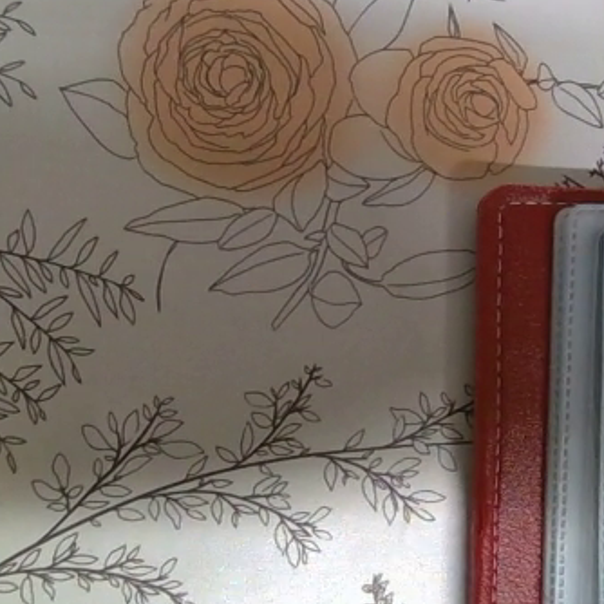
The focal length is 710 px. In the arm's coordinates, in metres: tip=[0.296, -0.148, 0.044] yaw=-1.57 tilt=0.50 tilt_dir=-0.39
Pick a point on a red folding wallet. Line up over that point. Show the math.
Red folding wallet: pixel (516, 214)
Spot straight below the gripper: (284, 467)
Error right in the picture ≈ 0.040 m
Error up in the picture ≈ 0.044 m
Picture right, in the arm's axes = (cos(yaw), sin(yaw)) = (cos(-1.57), sin(-1.57)) = (0.001, -1.000)
Picture up, in the arm's axes = (-sin(yaw), cos(yaw)) = (1.000, 0.001)
Move = error right × picture right + error up × picture up = 0.040 × (0.001, -1.000) + 0.044 × (1.000, 0.001) = (0.044, -0.040) m
New position = tip + move = (0.296, -0.148) + (0.044, -0.040) = (0.340, -0.188) m
Length of the move = √(0.044² + (-0.040)²) = 0.059 m
Lined up before moving (within 0.02 m)? 0.059 ≥ 0.02, so no
